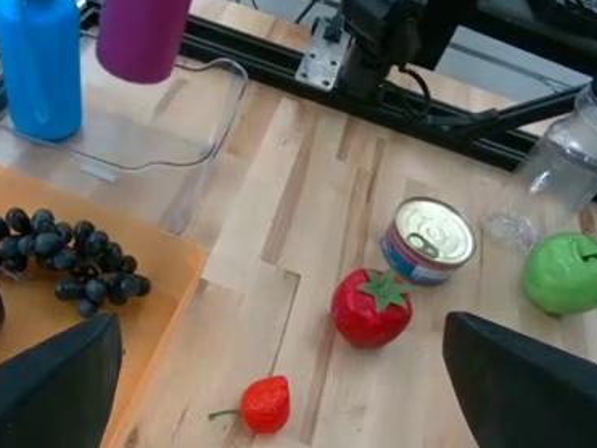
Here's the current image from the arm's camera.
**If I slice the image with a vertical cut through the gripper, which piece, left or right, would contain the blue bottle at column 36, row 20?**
left

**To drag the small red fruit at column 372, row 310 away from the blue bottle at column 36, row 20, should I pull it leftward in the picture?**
no

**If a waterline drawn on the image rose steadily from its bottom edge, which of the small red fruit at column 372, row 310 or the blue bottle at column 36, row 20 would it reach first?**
the small red fruit

